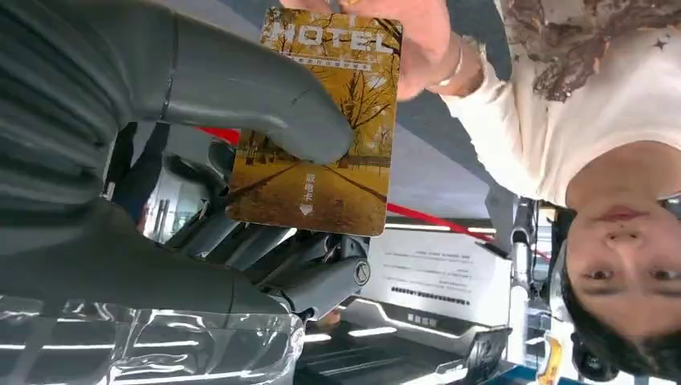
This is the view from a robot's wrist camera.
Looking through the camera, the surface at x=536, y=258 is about 1.75 meters away.
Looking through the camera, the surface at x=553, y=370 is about 1.45 meters away.
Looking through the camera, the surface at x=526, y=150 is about 0.63 meters away.
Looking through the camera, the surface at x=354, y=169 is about 0.12 meters away.
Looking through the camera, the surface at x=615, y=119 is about 0.55 meters away.
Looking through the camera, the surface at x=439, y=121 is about 2.71 meters away.
